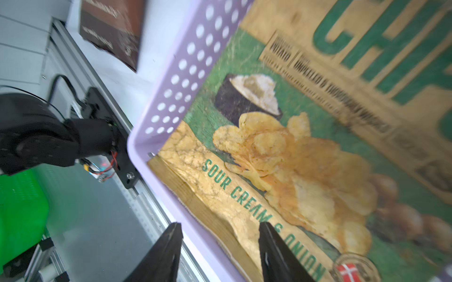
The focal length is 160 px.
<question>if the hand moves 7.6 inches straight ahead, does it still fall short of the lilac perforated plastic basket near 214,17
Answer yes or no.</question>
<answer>no</answer>
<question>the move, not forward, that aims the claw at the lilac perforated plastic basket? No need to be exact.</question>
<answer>left: 0 inches, up: 5 inches</answer>
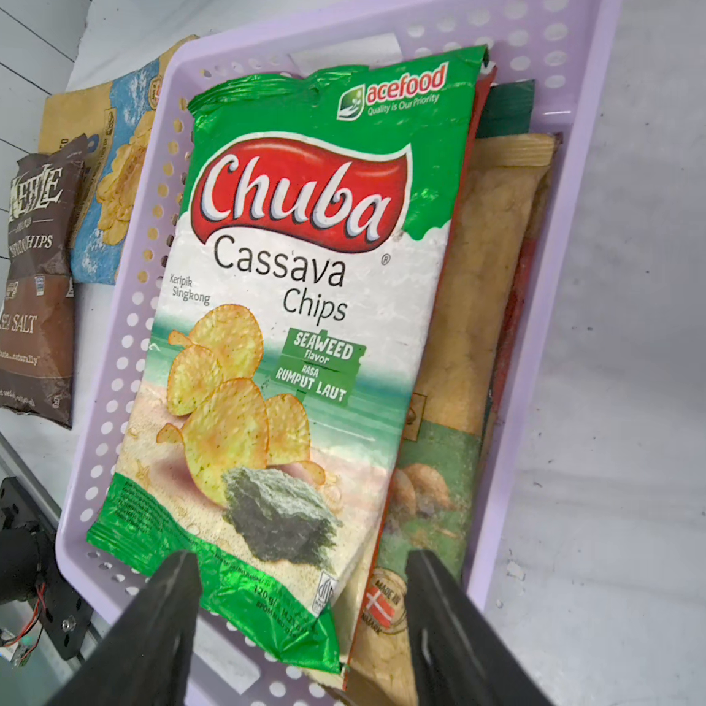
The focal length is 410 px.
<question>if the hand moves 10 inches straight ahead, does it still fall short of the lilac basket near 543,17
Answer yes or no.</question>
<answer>no</answer>
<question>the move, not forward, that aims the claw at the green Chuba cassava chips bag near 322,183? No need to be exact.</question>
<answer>right: 0 inches, up: 2 inches</answer>
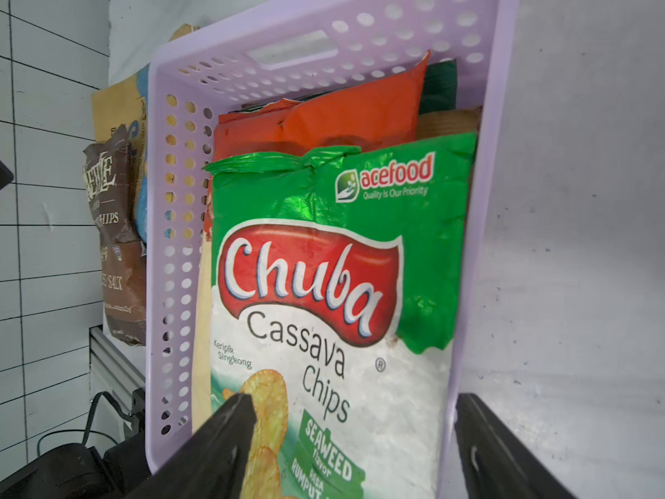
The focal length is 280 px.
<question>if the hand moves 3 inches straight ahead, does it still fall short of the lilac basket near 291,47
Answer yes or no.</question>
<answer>yes</answer>
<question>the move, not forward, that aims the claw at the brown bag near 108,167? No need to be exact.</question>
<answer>left: 13 inches, up: 1 inch</answer>
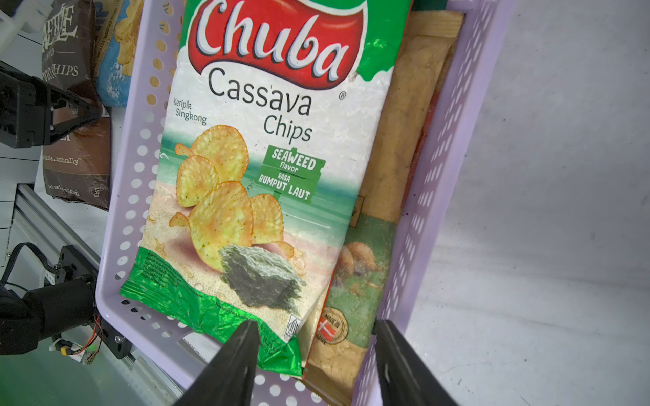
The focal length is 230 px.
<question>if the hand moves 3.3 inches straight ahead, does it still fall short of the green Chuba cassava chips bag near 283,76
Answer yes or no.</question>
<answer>yes</answer>
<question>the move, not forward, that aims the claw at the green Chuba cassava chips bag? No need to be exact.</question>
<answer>left: 1 inch, up: 4 inches</answer>
